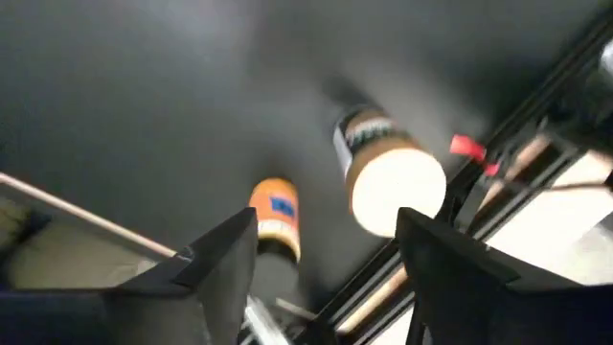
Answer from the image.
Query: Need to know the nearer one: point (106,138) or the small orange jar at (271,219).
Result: the small orange jar at (271,219)
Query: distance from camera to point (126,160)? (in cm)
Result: ~30.3 cm
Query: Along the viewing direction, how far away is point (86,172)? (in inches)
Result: ~12.1 in
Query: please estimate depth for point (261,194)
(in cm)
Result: ~28.8 cm
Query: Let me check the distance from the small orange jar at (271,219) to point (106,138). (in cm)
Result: ~18.1 cm
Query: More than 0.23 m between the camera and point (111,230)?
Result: yes
